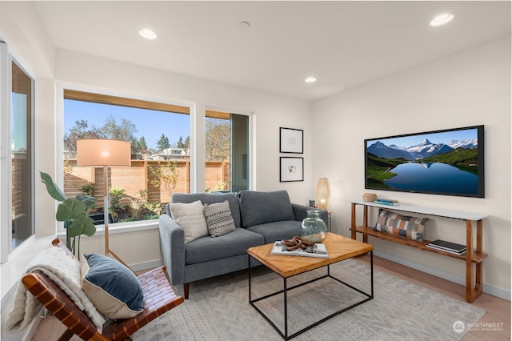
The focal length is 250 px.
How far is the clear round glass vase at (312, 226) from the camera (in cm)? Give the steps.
Endpoints: (314, 209), (314, 243)
Physical size ≈ 32.2 cm
Size in pixels = 243 - 209 = 34 px
Distance from the camera = focal length × physical size / size in pixels = 250 × 32.2 / 34 = 236.8 cm
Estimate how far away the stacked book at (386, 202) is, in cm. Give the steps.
Endpoints: (375, 200), (398, 203)
Physical size ≈ 30.7 cm
Size in pixels = √((398 - 375)² + (203 - 200)²) = 23 px
Distance from the camera = focal length × physical size / size in pixels = 250 × 30.7 / 23 = 333.7 cm
